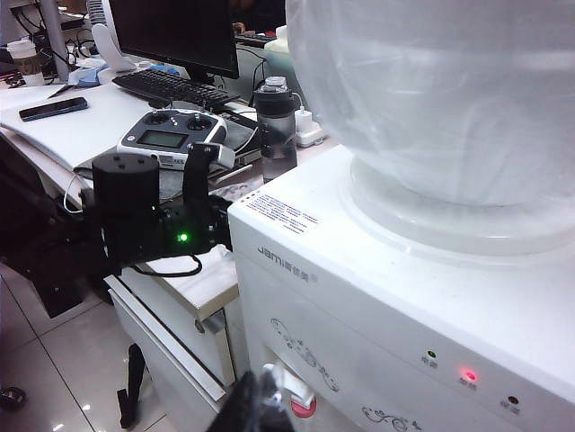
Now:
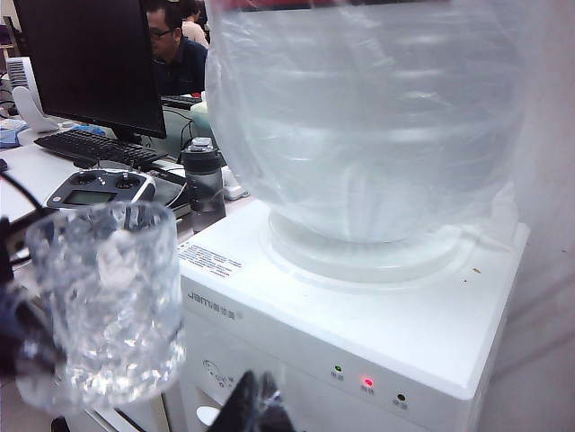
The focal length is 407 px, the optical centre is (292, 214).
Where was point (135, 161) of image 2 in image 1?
[207, 102]
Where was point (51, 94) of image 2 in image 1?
[128, 31]
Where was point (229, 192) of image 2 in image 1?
[301, 138]
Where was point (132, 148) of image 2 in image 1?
[205, 89]
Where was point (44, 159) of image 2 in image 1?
[121, 99]
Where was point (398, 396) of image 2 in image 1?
[509, 398]
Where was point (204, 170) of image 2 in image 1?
[276, 113]
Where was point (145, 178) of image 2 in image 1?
[216, 120]
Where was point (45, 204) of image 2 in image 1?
[120, 143]
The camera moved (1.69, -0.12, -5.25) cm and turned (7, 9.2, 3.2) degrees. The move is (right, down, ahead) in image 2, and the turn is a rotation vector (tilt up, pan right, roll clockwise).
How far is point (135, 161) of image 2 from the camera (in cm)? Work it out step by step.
Match in image 1: (207, 102)
Lens distortion: small
Corrected for the turn = (207, 102) rotated by (-7, -9.2, -3.2) degrees = (134, 157)
Parallax in y = 157 − 161 = -4 px, too small to triangulate
Estimated depth ≈ 102.6 cm
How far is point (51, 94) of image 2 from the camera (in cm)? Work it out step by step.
Match in image 1: (128, 31)
Lens distortion: small
Corrected for the turn = (128, 31) rotated by (-7, -9.2, -3.2) degrees = (47, 87)
Parallax in y = 87 − 94 = -7 px, too small to triangulate
Estimated depth ≈ 119.9 cm
